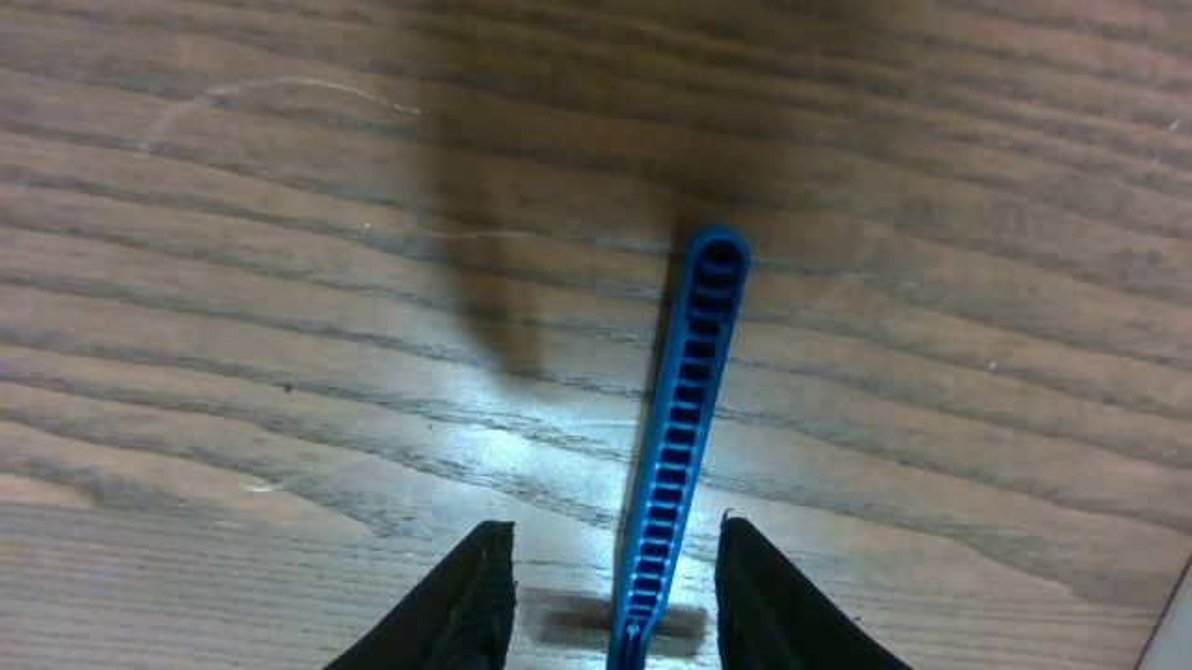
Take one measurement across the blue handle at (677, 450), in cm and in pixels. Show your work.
True span ~ 1.2 cm
Endpoints: (645, 442), (701, 456)
Span in the image = sqrt((701 - 645)**2 + (456 - 442)**2) = 58 px
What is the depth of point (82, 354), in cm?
12.0
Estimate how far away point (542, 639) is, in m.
0.14
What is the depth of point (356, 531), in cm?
13.3
